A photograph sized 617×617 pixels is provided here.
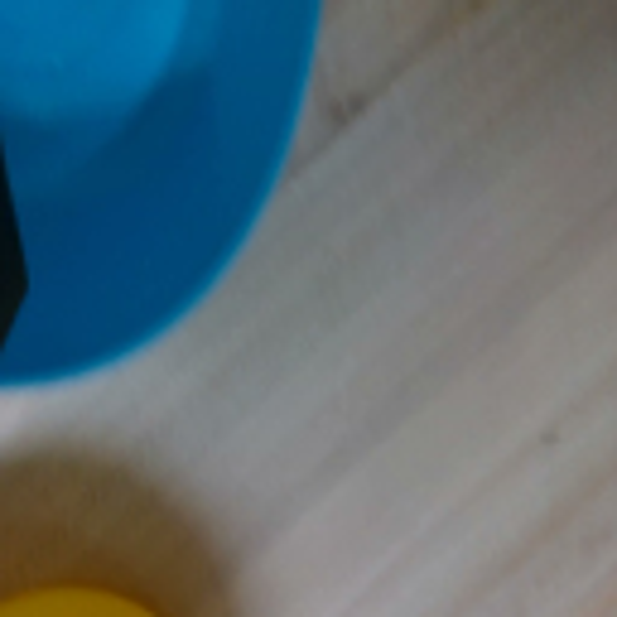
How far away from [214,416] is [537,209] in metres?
0.104

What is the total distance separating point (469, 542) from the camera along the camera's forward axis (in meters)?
0.206

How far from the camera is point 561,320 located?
189 mm

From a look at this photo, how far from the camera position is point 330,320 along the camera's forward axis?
0.552 feet

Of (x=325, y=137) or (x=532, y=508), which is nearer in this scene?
(x=325, y=137)

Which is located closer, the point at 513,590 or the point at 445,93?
the point at 445,93

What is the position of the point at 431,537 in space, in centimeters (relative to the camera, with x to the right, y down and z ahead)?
(4.1, 5.8, 20.1)

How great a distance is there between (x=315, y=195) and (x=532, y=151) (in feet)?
0.209

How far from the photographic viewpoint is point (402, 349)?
0.581ft

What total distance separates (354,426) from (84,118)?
0.099 metres

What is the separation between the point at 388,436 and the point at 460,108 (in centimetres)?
7.6

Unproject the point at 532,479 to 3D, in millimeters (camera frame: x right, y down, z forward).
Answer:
(77, 45, 206)

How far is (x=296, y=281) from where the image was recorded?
0.532 ft

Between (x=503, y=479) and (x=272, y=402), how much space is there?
0.086 metres

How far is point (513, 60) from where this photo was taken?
0.524 feet

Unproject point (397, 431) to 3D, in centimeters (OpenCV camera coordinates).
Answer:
(2.7, 2.9, 18.5)

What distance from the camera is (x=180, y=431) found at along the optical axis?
0.166 metres

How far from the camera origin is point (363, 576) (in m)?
0.198

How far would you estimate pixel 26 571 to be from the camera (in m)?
0.162
